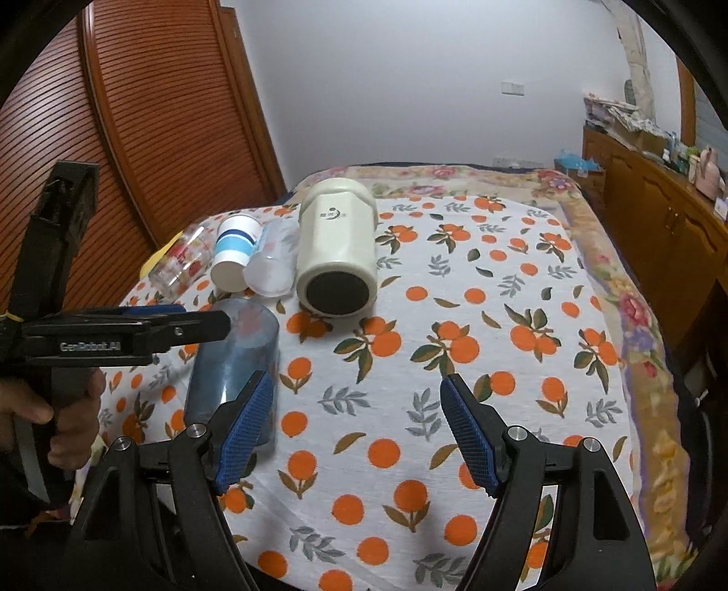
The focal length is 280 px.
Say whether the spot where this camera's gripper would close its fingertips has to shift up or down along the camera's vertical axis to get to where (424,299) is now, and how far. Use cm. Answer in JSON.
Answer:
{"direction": "up", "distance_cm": 3.9}

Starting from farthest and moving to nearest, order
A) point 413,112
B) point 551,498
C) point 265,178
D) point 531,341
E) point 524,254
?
1. point 413,112
2. point 265,178
3. point 524,254
4. point 531,341
5. point 551,498

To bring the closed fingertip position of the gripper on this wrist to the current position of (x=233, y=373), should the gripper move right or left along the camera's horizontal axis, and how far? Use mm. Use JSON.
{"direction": "left", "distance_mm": 85}

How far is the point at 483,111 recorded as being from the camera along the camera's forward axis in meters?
1.511

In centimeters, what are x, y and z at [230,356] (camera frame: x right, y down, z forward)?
(-8.8, 3.8, 17.9)

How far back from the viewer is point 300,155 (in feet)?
7.193

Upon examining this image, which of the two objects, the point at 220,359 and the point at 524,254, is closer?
the point at 220,359

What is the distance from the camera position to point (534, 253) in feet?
0.906

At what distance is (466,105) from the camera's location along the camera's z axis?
5.017 feet

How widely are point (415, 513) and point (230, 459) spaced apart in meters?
0.126

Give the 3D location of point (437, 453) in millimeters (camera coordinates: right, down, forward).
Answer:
(52, 98, 157)

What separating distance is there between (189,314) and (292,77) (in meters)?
2.388

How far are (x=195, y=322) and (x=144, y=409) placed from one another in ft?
0.585

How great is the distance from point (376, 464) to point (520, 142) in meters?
2.263

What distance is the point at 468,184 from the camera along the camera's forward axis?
41.71 inches

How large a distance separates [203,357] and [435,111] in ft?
7.044

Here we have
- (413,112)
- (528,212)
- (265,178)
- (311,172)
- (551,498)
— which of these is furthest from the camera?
(311,172)

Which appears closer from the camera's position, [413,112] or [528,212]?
[528,212]

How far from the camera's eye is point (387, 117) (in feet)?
5.820

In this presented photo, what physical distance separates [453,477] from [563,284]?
0.220 meters

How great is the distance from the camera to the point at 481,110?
151.5 centimetres

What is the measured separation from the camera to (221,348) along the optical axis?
18.3cm

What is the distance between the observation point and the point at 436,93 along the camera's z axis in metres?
1.531

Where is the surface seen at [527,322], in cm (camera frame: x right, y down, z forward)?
(15.0, 1.8, 21.4)

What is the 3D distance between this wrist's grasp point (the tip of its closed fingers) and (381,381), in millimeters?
82

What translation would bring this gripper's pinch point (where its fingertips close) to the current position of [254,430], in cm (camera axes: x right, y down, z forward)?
(-3.9, 1.1, -3.9)

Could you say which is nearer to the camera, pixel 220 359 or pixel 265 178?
pixel 220 359
